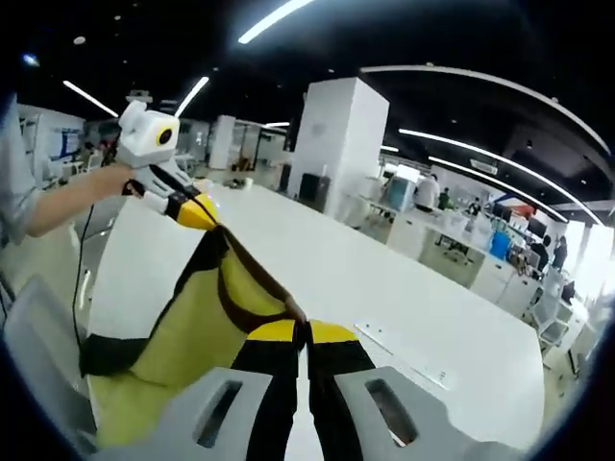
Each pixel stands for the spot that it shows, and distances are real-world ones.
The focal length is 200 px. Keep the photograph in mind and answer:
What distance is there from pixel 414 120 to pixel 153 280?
15.794 feet

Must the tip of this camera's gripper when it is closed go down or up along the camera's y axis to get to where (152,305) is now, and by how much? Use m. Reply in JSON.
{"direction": "down", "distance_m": 0.105}

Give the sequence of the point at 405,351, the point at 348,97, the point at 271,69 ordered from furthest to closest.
the point at 271,69 > the point at 348,97 > the point at 405,351

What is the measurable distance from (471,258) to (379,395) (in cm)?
453.7

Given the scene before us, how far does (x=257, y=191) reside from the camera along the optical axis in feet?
5.229

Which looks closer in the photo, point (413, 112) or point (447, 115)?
point (447, 115)

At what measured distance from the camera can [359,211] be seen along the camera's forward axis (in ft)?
11.018

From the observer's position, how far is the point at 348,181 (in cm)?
291.8

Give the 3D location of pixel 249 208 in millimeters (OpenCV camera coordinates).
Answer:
(-303, -138, 1120)

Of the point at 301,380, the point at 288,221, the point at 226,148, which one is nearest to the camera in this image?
the point at 301,380

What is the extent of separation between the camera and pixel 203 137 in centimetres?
557.3

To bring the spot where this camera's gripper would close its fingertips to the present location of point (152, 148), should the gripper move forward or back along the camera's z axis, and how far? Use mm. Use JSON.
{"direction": "forward", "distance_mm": 52}

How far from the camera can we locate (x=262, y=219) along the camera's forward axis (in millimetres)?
1008

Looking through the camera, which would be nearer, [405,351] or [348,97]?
[405,351]

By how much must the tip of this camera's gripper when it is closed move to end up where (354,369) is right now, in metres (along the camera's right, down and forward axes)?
(0.008, -0.003, -0.063)

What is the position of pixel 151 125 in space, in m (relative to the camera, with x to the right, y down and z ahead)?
(-0.178, -0.127, 0.165)

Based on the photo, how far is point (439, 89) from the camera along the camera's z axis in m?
1.910

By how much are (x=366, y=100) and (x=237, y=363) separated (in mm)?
3359

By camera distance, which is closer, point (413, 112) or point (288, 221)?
point (288, 221)

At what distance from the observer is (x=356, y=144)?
8.991ft

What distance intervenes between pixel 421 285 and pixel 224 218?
895mm

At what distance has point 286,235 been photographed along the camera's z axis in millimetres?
873

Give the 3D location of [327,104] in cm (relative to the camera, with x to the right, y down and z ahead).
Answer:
(36.9, -199.2, 268.8)

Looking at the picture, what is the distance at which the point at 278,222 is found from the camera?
1.004 m

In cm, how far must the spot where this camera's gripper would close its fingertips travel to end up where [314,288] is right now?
44.3

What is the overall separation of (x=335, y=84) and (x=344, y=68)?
1.001 feet

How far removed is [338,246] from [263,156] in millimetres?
6248
